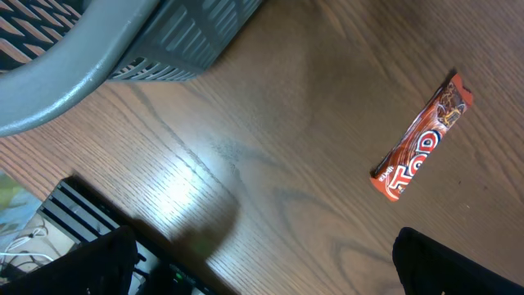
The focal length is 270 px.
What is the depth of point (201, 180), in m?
0.379
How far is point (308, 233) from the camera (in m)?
0.386
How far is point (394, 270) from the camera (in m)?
0.391
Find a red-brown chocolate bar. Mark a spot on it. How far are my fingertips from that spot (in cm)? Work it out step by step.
Where the fingertips would meet: at (261, 242), depth ≈ 9.5 cm
Red-brown chocolate bar: at (450, 102), depth ≈ 34.8 cm
Ahead = object depth - fingertip depth = 34.8 - 9.5 = 25.3 cm
Right of the fingertips ≈ 24.7 cm
Down from the fingertips ≈ -9.4 cm
Total distance = sqrt(ahead^2 + right^2 + down^2) = sqrt(25.3^2 + 24.7^2 + (-9.4)^2) = 36.6 cm
